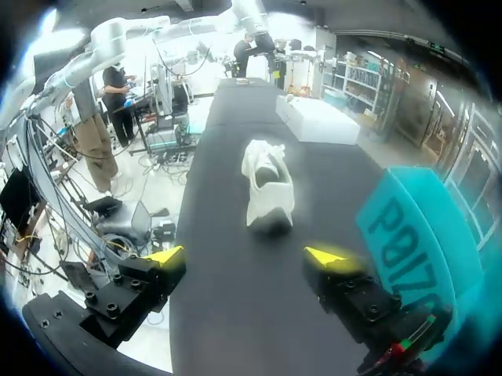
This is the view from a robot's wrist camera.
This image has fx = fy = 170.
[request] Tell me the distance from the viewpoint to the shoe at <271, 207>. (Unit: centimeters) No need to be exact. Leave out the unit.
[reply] 29
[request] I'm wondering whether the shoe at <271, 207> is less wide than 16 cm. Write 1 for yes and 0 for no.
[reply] 1
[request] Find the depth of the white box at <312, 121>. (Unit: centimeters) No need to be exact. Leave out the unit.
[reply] 54
